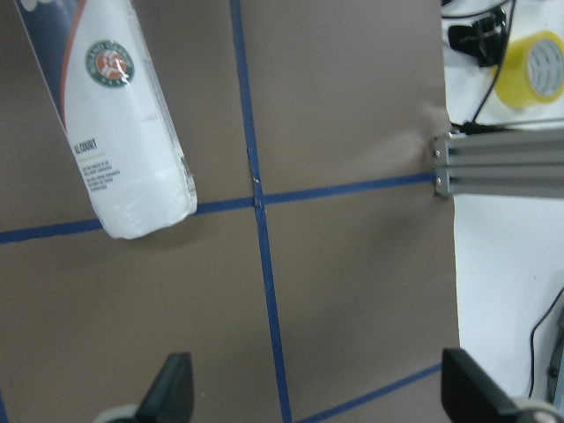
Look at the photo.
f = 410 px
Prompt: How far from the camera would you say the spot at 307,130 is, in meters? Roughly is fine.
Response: 0.40 m

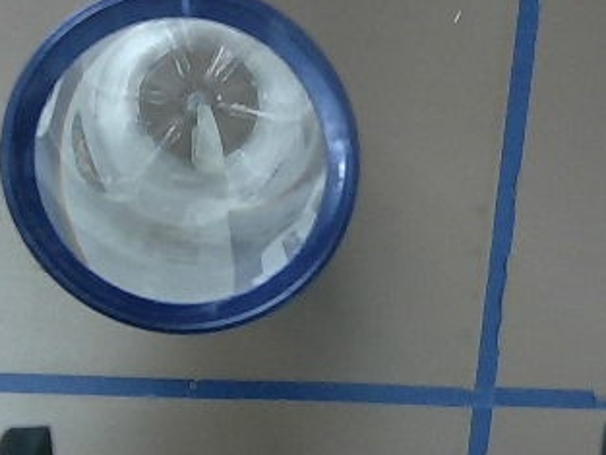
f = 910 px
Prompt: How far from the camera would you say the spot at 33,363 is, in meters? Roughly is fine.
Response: 0.42 m

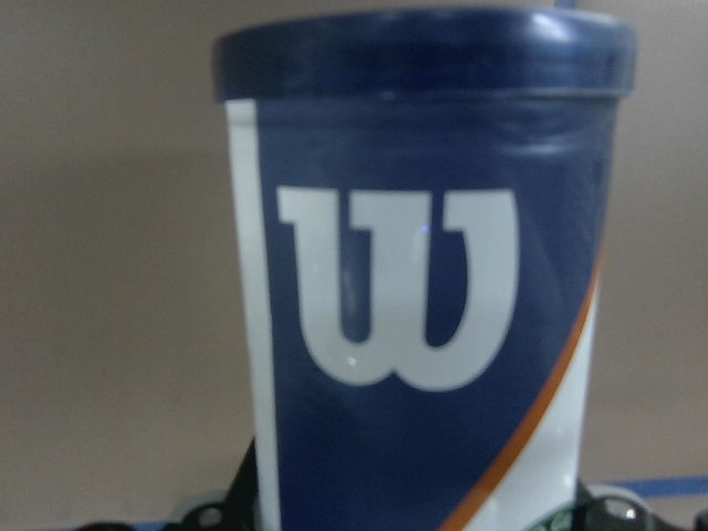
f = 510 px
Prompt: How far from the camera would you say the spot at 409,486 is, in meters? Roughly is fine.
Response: 0.09 m

